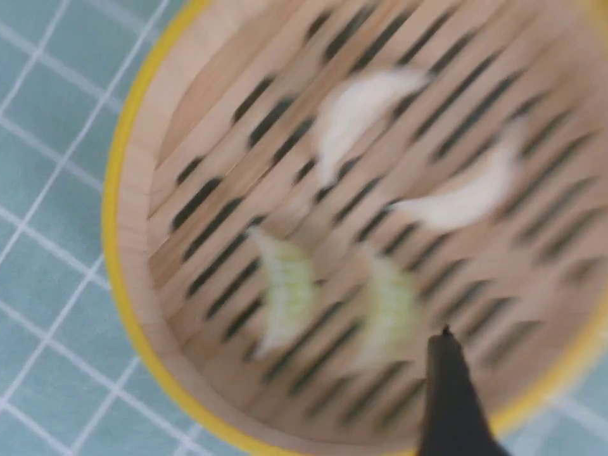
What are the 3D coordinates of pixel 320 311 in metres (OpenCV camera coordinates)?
(0.008, 0.038, 0.262)

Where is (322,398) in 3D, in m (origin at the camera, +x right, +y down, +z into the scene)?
(0.008, 0.077, 0.257)

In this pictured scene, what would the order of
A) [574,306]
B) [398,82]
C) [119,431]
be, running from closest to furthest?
[574,306], [398,82], [119,431]

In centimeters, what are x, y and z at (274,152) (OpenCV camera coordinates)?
(-1.4, -3.5, 26.6)

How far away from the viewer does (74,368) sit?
306 millimetres

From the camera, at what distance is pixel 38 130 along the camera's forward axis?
0.314 metres

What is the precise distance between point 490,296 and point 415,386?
5.2 cm

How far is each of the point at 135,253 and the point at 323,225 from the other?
0.085 metres

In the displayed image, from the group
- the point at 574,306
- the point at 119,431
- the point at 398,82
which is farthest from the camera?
the point at 119,431

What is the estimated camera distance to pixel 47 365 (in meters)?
0.307

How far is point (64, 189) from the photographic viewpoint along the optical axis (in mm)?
311

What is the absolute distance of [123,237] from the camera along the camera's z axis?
25.2cm

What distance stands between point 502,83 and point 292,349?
0.151 metres

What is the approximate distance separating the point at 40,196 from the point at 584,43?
0.884ft

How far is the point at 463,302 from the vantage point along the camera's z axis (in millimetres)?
254

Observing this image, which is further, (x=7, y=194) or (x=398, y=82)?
(x=7, y=194)

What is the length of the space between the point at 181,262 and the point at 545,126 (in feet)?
0.567

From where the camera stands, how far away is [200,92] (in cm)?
26.6

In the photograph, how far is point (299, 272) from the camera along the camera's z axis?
0.859 feet

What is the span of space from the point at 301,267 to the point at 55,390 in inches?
5.97

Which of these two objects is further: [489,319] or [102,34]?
[102,34]

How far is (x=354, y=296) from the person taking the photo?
262 millimetres
